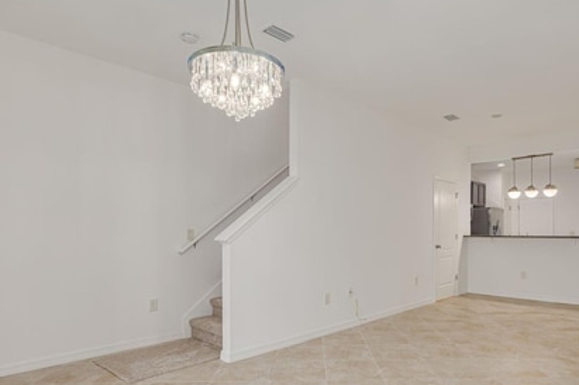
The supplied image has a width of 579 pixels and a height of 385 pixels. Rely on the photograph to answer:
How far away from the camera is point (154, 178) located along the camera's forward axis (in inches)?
158

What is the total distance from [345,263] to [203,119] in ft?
7.67

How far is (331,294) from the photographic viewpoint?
13.5 ft

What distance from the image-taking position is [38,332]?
128 inches

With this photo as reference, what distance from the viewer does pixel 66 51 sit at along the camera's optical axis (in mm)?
3643

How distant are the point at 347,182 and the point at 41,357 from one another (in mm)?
3404

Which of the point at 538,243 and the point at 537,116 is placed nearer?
the point at 537,116

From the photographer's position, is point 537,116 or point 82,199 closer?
point 82,199

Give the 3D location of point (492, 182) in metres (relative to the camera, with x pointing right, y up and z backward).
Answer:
(4.80, 0.22, -8.28)

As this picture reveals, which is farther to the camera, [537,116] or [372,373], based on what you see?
[537,116]

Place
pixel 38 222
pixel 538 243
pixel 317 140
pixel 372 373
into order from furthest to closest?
pixel 538 243, pixel 317 140, pixel 38 222, pixel 372 373

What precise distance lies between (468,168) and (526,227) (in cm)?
270

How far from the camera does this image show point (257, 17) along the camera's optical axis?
9.55 feet

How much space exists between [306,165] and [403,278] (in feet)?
7.81

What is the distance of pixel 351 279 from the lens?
4.36 metres

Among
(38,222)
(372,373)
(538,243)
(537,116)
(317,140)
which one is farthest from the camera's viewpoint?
(538,243)

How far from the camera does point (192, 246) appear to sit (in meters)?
4.20

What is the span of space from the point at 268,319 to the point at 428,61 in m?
2.88

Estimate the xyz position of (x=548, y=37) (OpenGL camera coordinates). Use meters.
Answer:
(2.12, 1.25, -2.93)

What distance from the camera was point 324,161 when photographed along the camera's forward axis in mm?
4185

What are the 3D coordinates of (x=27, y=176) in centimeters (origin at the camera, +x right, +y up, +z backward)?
(-215, 10, -334)

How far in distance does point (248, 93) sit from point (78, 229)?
2.37m

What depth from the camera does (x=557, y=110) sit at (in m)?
4.63
